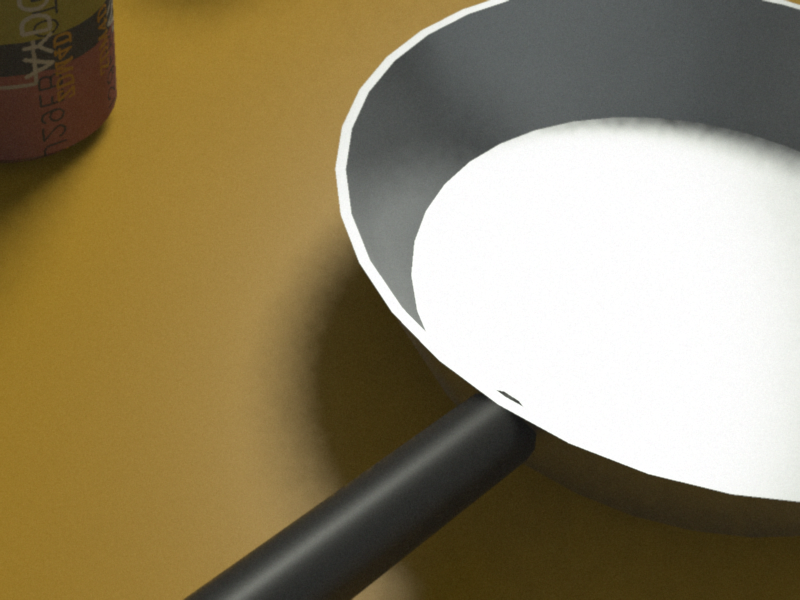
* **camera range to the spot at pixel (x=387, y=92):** 0.487m
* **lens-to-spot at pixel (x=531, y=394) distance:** 0.445m
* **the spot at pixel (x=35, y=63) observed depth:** 0.476m
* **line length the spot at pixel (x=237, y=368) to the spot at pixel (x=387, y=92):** 0.106m
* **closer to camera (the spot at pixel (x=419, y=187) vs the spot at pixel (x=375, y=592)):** the spot at pixel (x=375, y=592)
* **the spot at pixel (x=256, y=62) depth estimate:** 0.561m
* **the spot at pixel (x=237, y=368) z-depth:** 0.447m
